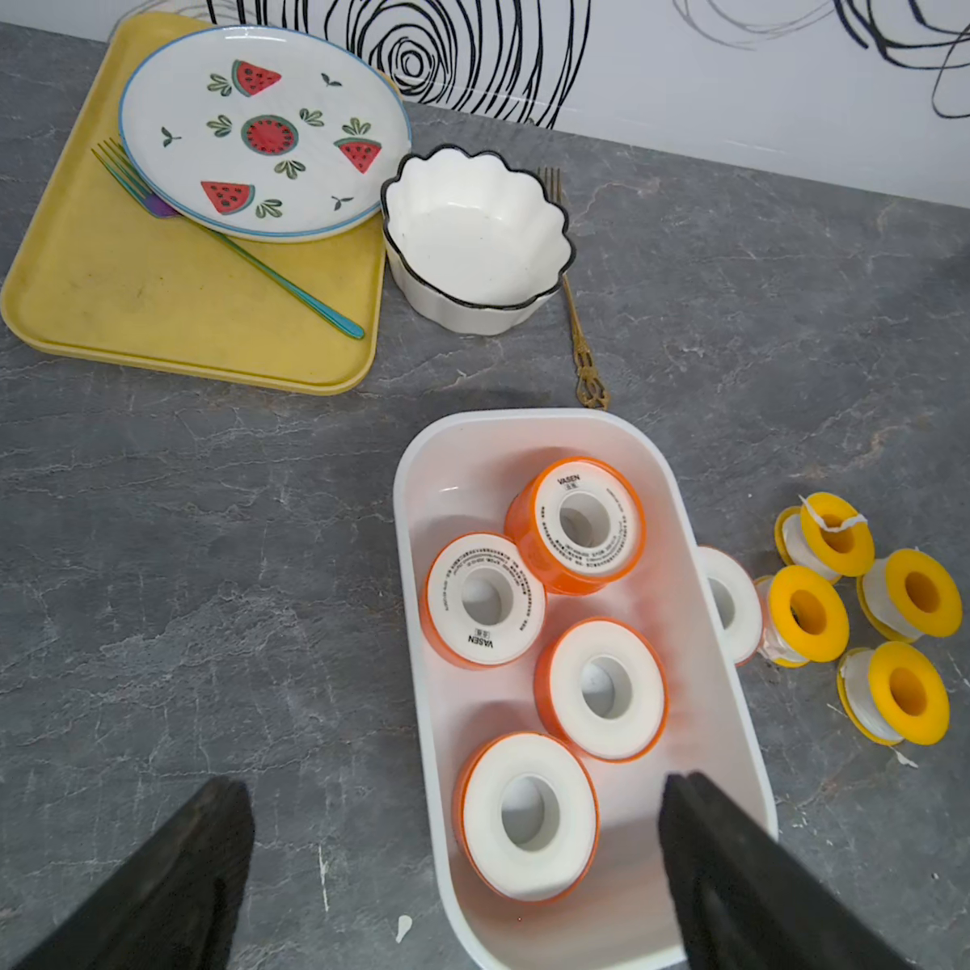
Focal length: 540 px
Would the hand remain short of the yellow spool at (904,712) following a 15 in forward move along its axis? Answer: Nope.
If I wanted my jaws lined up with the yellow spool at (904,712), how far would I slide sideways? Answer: About 29.1 cm to the right.
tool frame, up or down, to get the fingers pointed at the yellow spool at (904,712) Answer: You'd move down.
